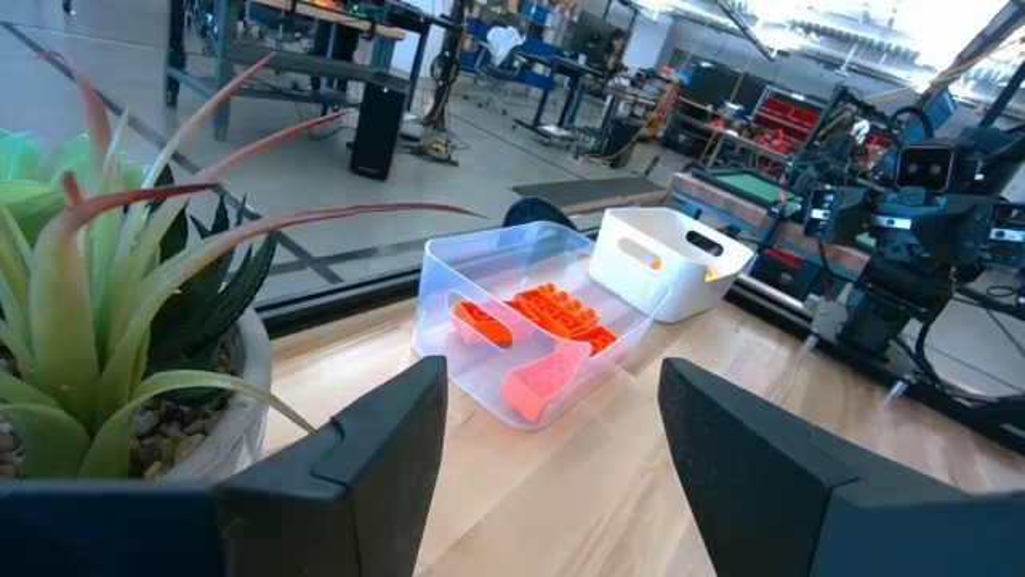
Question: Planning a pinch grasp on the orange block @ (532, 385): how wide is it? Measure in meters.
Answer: ~0.029 m

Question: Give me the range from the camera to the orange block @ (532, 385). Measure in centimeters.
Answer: ~33.2 cm

